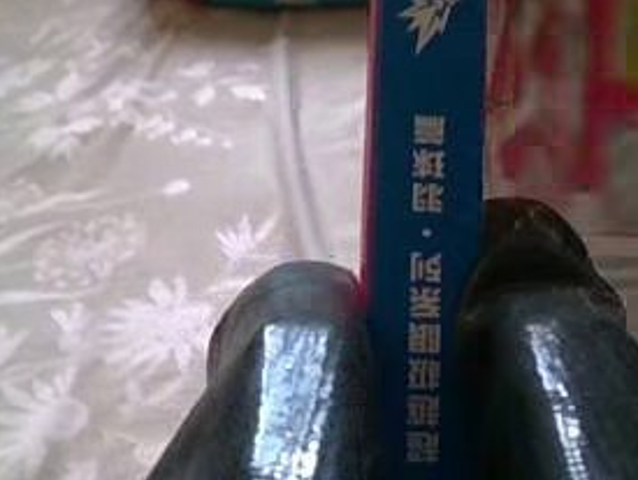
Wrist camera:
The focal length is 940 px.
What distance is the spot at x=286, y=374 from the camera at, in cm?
6.6 centimeters.
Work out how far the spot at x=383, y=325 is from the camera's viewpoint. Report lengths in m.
0.079 meters.
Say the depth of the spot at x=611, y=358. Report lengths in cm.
6.7 centimeters.
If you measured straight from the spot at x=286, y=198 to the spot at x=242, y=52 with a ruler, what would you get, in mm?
259 millimeters.
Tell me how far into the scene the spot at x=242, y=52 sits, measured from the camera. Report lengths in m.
0.939 meters.
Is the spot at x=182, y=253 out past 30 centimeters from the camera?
Yes.
